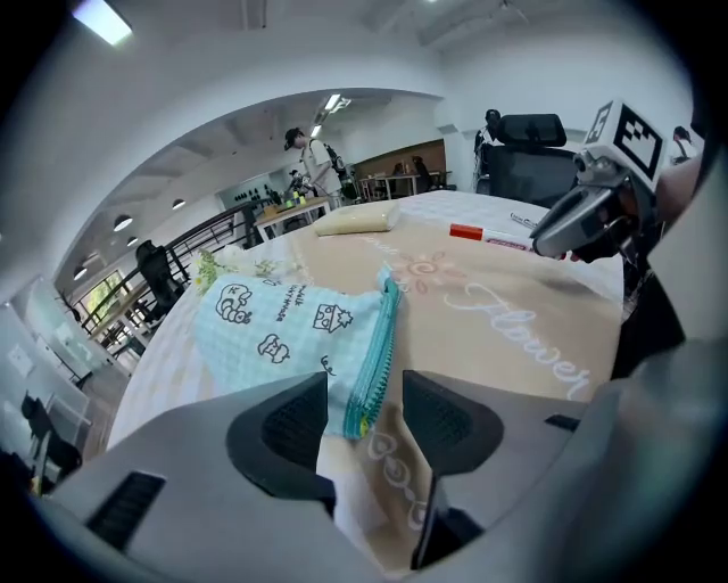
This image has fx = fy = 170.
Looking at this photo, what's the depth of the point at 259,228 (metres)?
1.529 metres

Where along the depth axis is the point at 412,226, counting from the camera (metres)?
0.409 metres

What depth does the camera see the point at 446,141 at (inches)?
103.1 inches

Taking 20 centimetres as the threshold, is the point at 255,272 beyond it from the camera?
Yes

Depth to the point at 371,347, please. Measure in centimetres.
12.6 centimetres

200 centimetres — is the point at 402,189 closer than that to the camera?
No

